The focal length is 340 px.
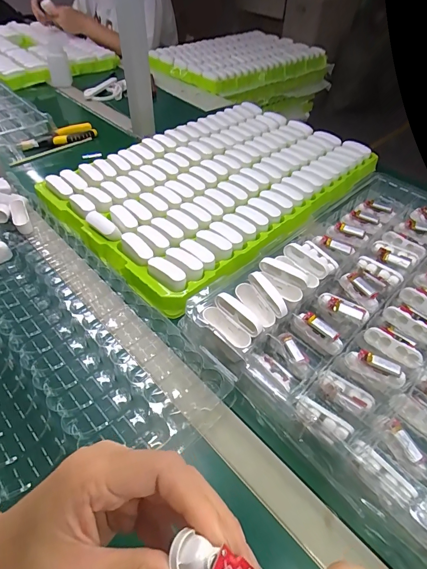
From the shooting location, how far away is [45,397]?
36.6 cm

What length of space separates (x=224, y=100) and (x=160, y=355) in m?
0.889

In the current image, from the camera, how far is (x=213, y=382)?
0.384 meters

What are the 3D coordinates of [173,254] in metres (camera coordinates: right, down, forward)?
(-0.057, -0.042, 0.491)

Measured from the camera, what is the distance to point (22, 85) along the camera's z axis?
40.12 inches

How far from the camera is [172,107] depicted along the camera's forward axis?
0.999 metres

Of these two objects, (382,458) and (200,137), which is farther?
(200,137)

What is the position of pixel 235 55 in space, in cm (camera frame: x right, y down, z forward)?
(7.3, -75.2, 111.9)

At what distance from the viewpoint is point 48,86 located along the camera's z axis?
105.0 centimetres

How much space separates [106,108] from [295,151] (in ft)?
2.008

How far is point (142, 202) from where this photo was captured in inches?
22.75

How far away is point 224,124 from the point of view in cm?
77.3

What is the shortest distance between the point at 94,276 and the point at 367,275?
382 mm

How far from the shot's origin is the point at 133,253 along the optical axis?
508 mm

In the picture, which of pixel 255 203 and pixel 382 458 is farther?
pixel 255 203

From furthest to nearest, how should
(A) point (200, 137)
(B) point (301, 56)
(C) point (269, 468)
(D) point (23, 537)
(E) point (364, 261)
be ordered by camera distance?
(B) point (301, 56) → (A) point (200, 137) → (E) point (364, 261) → (C) point (269, 468) → (D) point (23, 537)

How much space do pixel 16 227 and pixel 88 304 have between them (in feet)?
0.642

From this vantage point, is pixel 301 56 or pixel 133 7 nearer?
pixel 133 7

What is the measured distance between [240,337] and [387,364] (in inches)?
6.21

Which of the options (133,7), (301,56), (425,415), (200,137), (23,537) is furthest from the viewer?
(301,56)

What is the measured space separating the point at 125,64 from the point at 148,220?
375mm

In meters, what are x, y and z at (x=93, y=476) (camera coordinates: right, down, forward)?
(-0.055, 0.088, 0.157)

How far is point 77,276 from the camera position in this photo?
1.611ft
